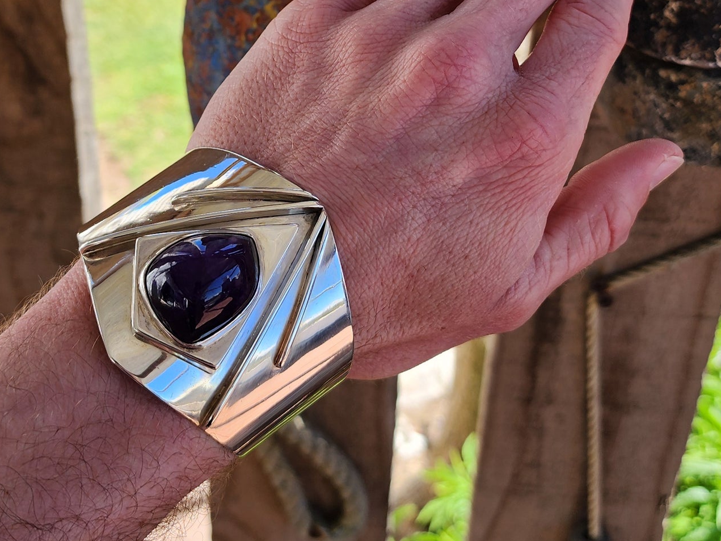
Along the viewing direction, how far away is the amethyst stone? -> 32.7 centimetres
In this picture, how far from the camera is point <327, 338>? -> 32.5 centimetres
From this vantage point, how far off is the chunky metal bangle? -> 32.7 centimetres
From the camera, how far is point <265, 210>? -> 32.5 centimetres
